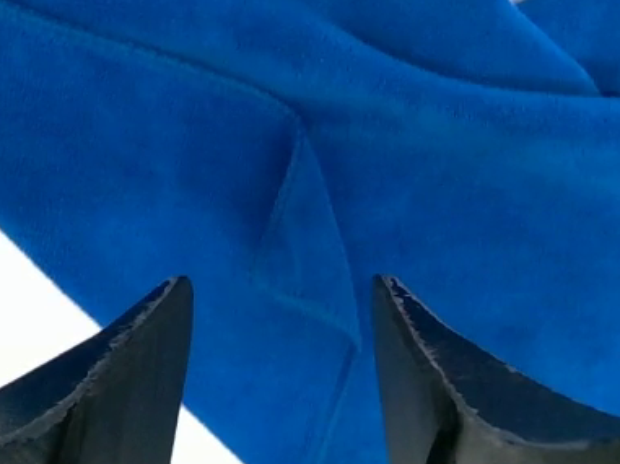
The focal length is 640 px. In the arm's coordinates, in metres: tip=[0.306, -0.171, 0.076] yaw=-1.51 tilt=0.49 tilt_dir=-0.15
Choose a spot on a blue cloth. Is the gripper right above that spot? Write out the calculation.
Blue cloth: pixel (183, 52)
Where the gripper would land: (270, 193)
Error right in the image ≈ -0.024 m
Error up in the image ≈ 0.045 m
Image right, in the arm's axes = (cos(yaw), sin(yaw)) = (cos(-1.51), sin(-1.51)) = (0.061, -0.998)
Image up, in the arm's axes = (-sin(yaw), cos(yaw)) = (0.998, 0.061)
Move = error right · image right + error up · image up = -0.024 · (0.061, -0.998) + 0.045 · (0.998, 0.061) = (0.043, 0.027) m
Goal = tip + move = (0.306, -0.171) + (0.043, 0.027) = (0.349, -0.144) m
Length of the move = √(0.043² + 0.027²) = 0.051 m
Lined up (within 0.02 m)? 0.051 ≥ 0.02, so no
